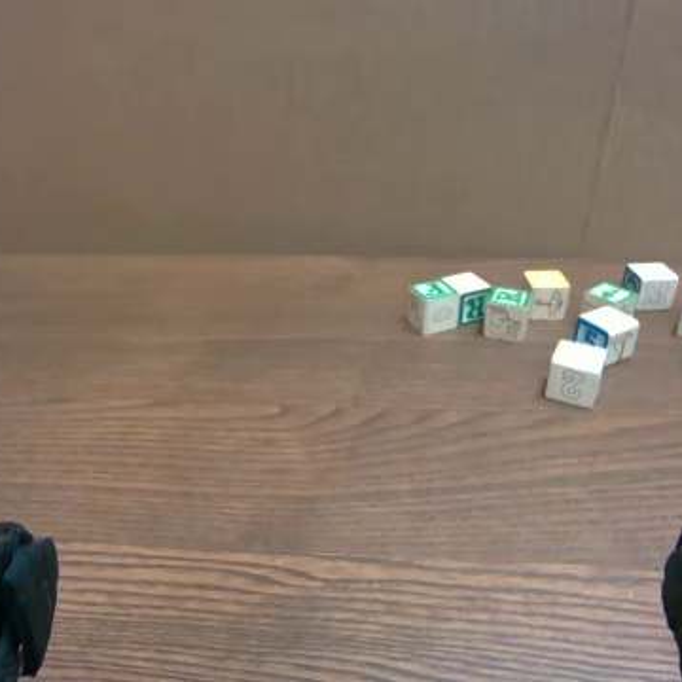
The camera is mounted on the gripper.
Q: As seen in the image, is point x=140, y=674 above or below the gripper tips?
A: below
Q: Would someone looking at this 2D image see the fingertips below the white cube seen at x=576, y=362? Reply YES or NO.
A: YES
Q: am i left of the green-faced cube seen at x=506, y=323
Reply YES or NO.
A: YES
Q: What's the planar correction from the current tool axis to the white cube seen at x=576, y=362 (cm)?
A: 15.0 cm right / 10.8 cm down
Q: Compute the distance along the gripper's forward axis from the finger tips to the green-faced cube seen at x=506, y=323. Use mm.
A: 351 mm
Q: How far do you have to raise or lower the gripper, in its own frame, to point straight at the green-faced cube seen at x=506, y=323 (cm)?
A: 11.8 cm down
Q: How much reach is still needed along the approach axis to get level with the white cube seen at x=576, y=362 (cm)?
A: 26.9 cm
